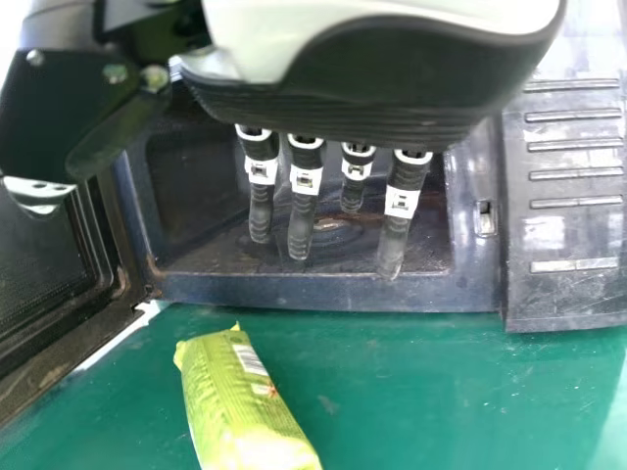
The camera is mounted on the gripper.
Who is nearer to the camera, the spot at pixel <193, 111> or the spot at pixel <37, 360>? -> spot at pixel <37, 360>
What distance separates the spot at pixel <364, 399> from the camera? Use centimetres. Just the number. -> 20.9
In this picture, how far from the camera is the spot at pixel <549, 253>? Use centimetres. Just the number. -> 20.2
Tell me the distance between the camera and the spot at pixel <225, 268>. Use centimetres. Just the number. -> 33.8
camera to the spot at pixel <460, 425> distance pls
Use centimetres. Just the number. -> 17.1
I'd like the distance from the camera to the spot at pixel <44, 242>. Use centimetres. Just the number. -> 25.4
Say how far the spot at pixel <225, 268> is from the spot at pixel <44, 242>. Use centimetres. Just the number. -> 17.5
